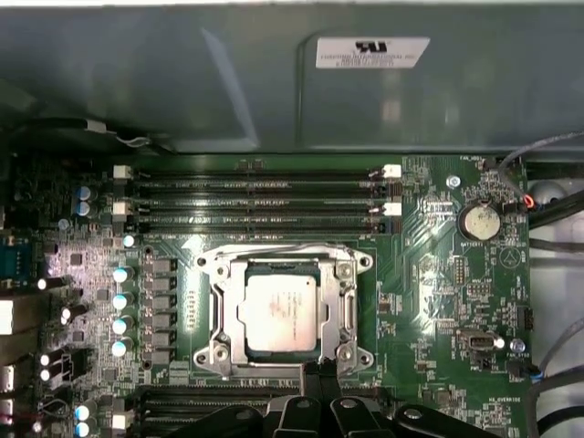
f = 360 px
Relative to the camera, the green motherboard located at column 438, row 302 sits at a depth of 8 inches.
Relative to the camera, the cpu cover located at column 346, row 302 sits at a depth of 8 inches.
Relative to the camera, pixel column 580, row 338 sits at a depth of 9 inches.
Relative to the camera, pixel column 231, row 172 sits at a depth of 8 inches.
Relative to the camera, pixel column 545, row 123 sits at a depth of 6 inches.
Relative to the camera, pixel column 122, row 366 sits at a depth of 8 inches.
